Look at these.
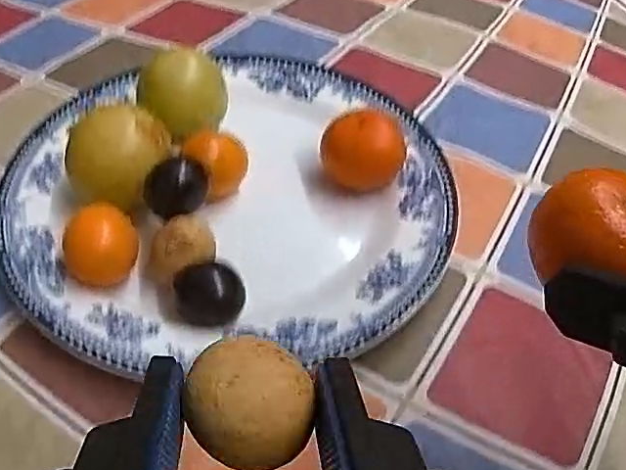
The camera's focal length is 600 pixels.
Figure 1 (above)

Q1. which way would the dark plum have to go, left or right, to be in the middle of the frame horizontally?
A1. Right

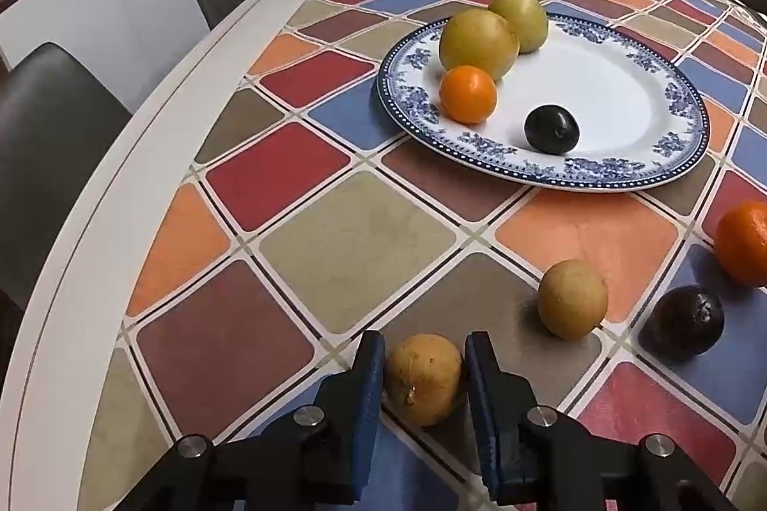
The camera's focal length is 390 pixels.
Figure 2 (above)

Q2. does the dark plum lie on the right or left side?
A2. Right

